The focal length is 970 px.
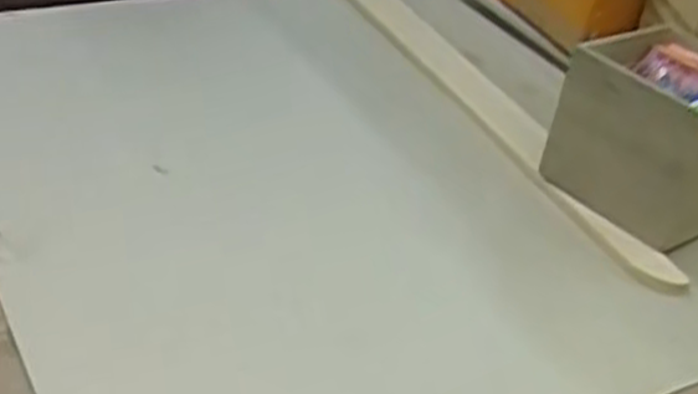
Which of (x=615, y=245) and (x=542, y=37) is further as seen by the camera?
(x=542, y=37)

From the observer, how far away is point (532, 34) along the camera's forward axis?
1.004m

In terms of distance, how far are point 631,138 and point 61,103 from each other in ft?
1.909

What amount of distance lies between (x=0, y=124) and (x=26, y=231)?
0.422 m

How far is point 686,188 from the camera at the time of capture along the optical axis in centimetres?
69.3

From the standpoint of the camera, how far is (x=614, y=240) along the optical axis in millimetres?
686

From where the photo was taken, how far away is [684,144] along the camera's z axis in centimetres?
67.3

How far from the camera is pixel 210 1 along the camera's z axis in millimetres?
978

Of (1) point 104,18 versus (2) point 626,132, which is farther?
(1) point 104,18

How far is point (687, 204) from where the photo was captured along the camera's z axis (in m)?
0.707

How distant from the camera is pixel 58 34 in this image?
0.947m

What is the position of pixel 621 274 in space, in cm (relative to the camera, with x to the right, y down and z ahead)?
(19.6, 5.5, 69.0)

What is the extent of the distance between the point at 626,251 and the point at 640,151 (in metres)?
0.076

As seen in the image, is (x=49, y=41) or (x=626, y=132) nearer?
(x=626, y=132)

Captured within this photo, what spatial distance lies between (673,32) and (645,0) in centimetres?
16.6

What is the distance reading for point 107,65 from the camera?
97.5 cm

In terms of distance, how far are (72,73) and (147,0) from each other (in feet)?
0.348

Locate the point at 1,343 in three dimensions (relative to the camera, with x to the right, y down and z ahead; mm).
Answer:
(-209, 88, 594)

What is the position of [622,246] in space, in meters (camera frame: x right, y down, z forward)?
(0.194, 0.035, 0.682)

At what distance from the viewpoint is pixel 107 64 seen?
97.4 centimetres
